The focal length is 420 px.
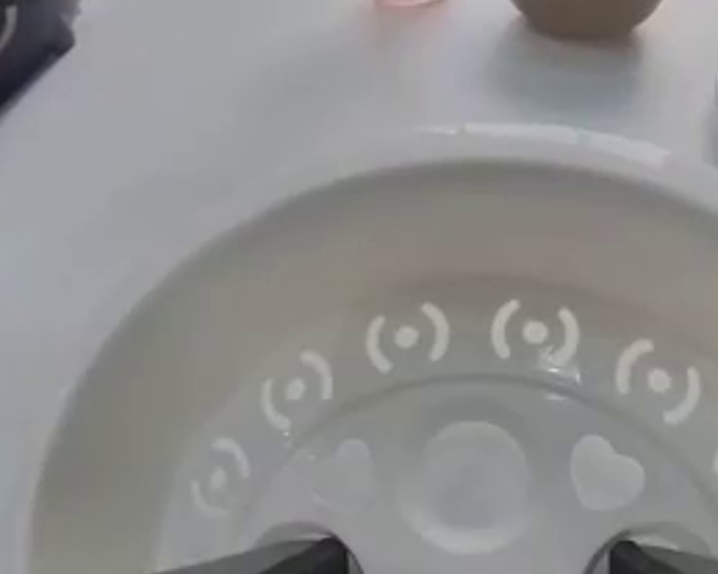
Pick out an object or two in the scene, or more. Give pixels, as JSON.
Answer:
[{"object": "steamer tray", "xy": [492, 431]}]

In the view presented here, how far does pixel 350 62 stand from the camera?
309mm

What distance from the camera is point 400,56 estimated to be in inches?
11.62

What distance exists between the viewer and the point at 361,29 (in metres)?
0.33

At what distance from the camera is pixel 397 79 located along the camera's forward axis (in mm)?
282

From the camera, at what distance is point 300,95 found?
0.993 feet

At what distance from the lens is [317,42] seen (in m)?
0.34

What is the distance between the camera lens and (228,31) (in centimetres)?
39.6

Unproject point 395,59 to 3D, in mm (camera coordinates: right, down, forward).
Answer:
(20, -165, 295)

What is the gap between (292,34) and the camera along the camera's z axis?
357mm
